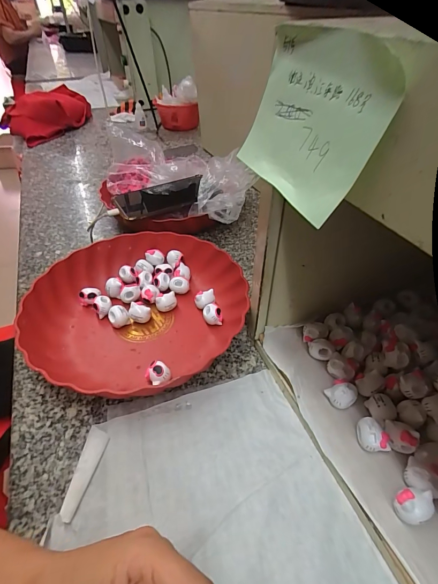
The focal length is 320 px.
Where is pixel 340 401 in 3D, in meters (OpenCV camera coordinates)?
(0.105, 0.094, 0.273)

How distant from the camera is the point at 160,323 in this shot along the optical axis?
0.382 meters

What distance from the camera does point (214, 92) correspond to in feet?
3.029

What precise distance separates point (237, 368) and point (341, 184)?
0.236 m

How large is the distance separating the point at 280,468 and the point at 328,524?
0.048m

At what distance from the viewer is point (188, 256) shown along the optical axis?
1.426 feet

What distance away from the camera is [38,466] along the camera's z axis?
0.880 feet

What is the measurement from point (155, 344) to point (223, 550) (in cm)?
19.7

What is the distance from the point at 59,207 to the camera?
2.028 ft

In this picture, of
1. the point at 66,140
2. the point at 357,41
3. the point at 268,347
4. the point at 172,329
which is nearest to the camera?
the point at 357,41

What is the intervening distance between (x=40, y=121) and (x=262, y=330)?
104.0cm

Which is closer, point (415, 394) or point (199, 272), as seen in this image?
point (415, 394)

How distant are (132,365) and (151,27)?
1.136m

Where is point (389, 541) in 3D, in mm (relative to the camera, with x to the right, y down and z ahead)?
(115, 168, 215)

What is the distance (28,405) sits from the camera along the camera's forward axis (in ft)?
1.014

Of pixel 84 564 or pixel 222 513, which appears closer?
pixel 84 564

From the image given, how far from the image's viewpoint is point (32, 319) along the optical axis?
35.0 centimetres

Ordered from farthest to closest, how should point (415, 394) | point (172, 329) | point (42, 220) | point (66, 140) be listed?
point (66, 140) > point (42, 220) > point (172, 329) > point (415, 394)

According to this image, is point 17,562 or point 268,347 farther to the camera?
point 268,347

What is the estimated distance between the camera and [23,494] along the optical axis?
0.253 meters

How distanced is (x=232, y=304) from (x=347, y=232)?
0.528ft

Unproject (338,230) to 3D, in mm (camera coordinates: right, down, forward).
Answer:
(99, -51, 264)

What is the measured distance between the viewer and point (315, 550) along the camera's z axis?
22.2 cm
